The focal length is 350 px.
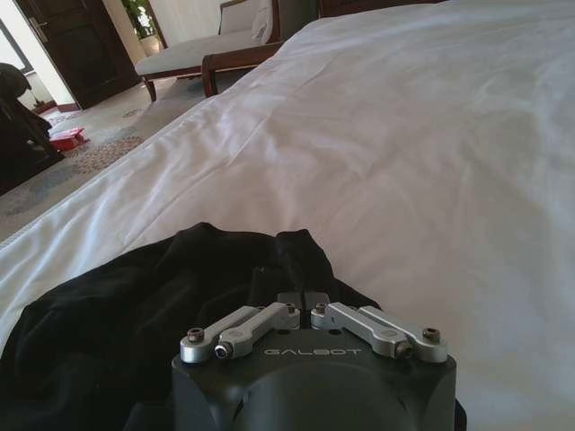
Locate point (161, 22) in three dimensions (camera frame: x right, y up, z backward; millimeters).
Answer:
(-1348, 2146, -3831)

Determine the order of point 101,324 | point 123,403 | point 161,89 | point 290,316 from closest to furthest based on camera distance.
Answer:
point 290,316, point 123,403, point 101,324, point 161,89

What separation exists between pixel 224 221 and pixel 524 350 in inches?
11.61

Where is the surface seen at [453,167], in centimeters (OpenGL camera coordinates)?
(18.3, 5.5, -37.8)

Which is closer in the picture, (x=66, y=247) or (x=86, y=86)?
(x=66, y=247)

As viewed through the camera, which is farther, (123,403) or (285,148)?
(285,148)

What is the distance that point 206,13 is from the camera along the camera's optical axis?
3.538 meters

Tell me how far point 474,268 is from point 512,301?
3.6 centimetres

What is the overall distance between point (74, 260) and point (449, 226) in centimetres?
42.2

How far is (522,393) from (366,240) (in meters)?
0.160

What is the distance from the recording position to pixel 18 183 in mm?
2651

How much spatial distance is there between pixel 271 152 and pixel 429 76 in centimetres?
30.7

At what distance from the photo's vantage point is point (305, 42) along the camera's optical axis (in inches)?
40.90

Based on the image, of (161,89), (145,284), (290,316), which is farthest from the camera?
(161,89)

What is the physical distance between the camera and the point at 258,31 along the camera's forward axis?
2.790 meters

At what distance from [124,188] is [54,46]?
4.363 meters

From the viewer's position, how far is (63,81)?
397.0 cm

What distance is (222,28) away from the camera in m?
3.431

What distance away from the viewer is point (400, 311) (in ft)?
0.862

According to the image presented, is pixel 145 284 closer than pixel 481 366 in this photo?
No

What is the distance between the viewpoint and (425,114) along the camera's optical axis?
48.7 cm

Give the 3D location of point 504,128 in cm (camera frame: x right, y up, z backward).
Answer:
(25.8, 10.4, -40.8)

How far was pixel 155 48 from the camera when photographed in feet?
16.650
